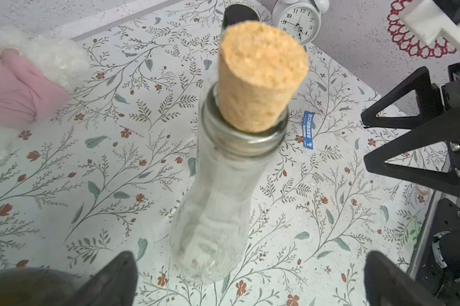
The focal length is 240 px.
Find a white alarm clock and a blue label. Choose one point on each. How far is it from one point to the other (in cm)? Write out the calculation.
White alarm clock: pixel (300, 6), depth: about 51.7 cm
Blue label: pixel (308, 117), depth: about 48.4 cm
Offset across the image: about 22.4 cm
Depth offset = 51.7 - 48.4 = 3.3 cm
Total distance = sqrt(offset across the image^2 + depth offset^2) = sqrt(22.4^2 + 3.3^2) = 22.6 cm
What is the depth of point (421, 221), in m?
0.433
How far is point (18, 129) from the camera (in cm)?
33.1
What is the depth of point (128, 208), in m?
0.343
